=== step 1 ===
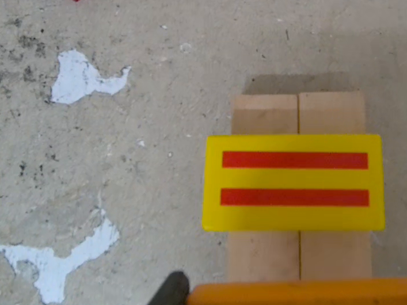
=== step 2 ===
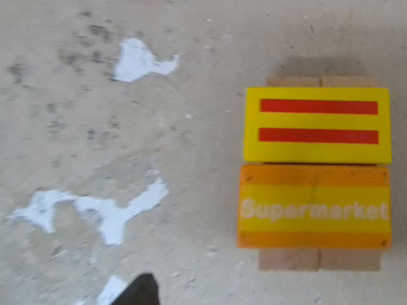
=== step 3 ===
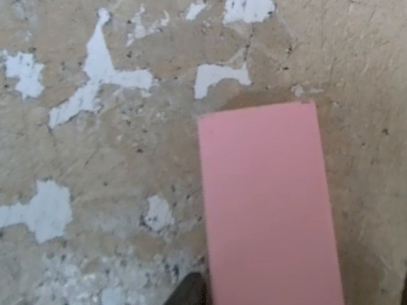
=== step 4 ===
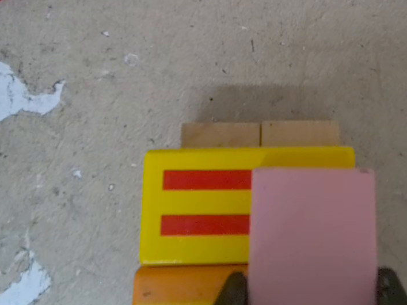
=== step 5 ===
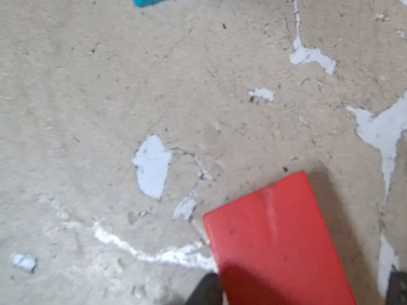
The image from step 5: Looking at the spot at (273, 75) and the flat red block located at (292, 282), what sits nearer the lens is the flat red block located at (292, 282).
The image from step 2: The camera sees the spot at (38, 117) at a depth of 8.3 inches.
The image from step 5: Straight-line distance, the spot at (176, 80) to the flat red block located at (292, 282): 2.7 inches.
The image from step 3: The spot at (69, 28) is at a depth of 4.6 inches.
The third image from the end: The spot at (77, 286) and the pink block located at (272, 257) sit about 2.0 inches from each other.
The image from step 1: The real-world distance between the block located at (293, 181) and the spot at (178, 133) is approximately 2.2 inches.
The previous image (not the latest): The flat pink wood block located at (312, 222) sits 3.8 inches from the camera.
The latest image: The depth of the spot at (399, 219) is 4.3 inches.
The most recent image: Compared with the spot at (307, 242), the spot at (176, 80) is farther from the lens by 1.2 inches.
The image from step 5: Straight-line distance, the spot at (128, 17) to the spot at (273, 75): 2.2 inches.
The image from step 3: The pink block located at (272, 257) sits 3.7 inches from the camera.
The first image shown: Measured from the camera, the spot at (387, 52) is 5.7 inches away.
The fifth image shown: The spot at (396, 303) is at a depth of 3.4 inches.
